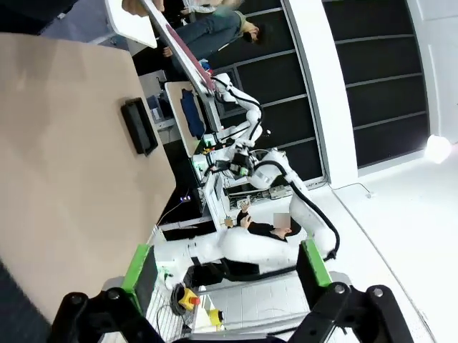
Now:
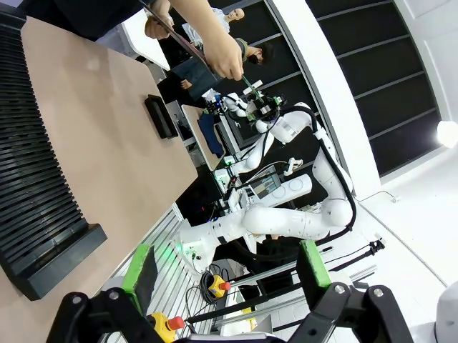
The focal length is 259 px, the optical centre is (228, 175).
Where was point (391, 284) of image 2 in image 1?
[354, 284]
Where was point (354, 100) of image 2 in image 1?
[345, 88]
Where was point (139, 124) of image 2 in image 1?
[112, 147]
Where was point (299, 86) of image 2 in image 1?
[291, 64]
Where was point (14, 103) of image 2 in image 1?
out of view
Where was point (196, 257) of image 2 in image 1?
[168, 275]
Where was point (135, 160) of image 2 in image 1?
[106, 204]
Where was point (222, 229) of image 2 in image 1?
[197, 249]
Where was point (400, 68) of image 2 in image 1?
[398, 66]
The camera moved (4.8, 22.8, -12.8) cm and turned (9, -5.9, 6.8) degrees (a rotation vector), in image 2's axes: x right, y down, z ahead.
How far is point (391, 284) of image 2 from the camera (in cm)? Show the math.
Match in image 1: (354, 284)
Lens distortion: too large to triangulate
Depth by eye ≈ 241.6 cm
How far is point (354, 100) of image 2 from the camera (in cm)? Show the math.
Match in image 1: (345, 88)
Lens distortion: too large to triangulate
Depth by eye ≈ 449.7 cm
